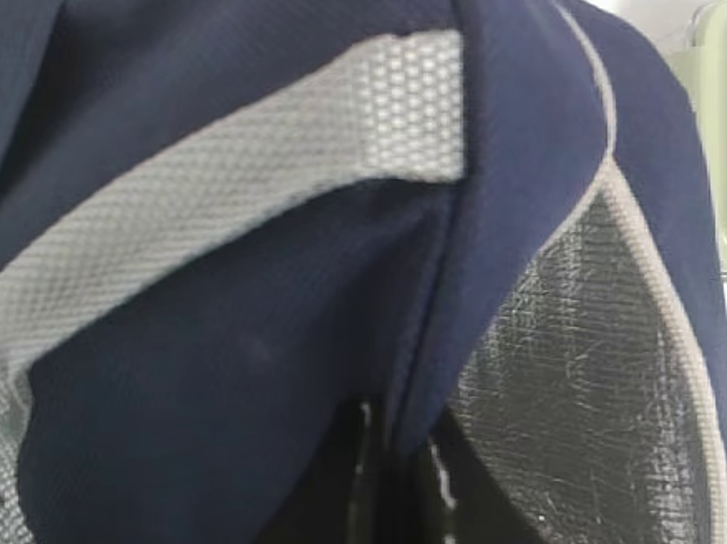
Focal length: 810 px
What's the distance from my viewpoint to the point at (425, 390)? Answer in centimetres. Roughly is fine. Approximately 10 cm.
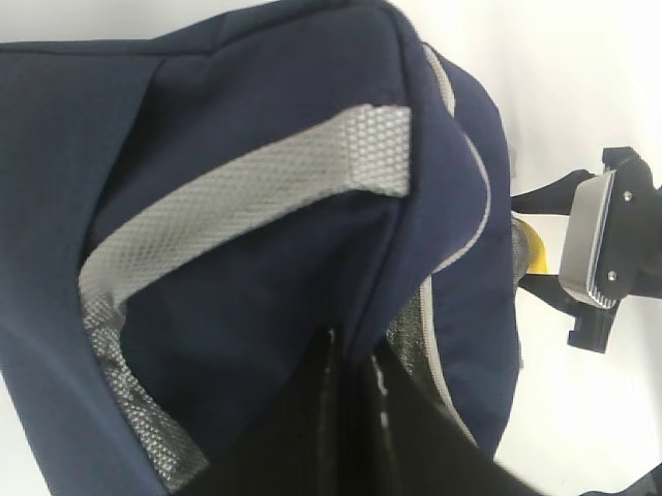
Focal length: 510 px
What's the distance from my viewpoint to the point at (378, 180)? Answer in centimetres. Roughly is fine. Approximately 10 cm.
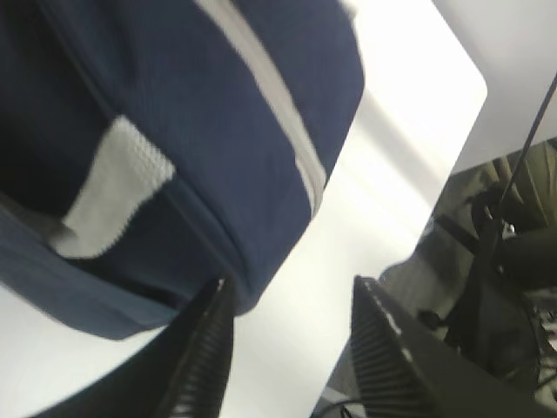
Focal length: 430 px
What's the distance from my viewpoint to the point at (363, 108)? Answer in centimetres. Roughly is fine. Approximately 43 cm.
